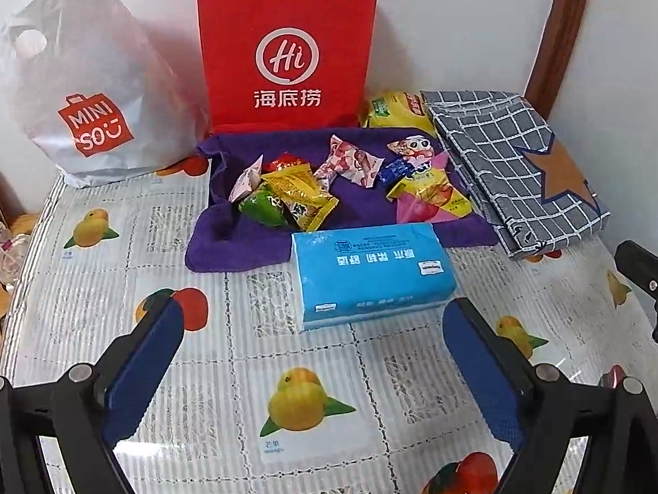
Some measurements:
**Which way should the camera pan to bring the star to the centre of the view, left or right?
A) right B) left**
A)

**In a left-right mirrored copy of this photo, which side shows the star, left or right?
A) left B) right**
A)

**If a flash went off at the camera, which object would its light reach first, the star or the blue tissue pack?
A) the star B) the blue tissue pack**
B)

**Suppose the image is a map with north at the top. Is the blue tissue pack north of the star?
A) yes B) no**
B)

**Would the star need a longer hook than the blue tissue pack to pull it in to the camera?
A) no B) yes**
B)

